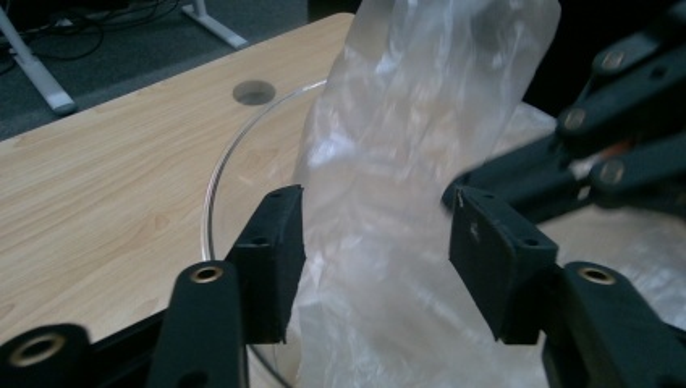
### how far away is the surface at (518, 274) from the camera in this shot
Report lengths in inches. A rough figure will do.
It's roughly 3 in from the lens.

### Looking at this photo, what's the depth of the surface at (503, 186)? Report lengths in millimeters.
The surface at (503, 186) sits about 96 mm away.

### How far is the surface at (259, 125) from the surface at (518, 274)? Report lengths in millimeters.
It's about 345 mm.

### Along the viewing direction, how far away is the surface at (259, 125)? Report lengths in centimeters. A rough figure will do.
Looks like 38 cm.

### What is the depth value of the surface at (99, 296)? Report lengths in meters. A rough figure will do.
Maybe 0.25 m.

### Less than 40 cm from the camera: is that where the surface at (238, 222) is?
Yes.

